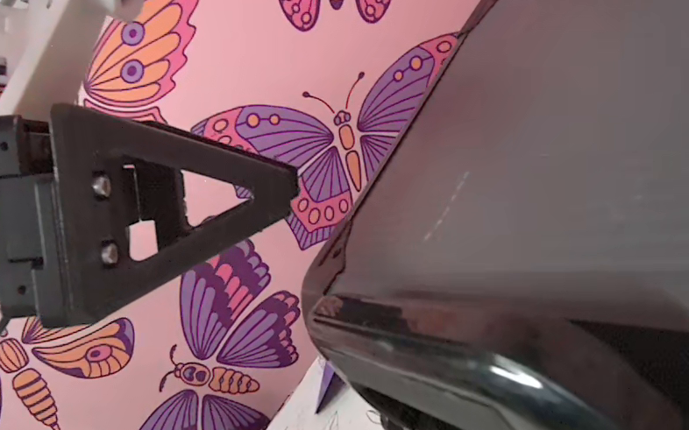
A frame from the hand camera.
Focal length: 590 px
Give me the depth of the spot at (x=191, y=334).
Around 633 mm.
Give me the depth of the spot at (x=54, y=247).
Around 193 mm.
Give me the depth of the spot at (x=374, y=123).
Around 604 mm.
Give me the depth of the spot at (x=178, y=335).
Around 631 mm.
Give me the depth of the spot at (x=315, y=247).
Around 625 mm.
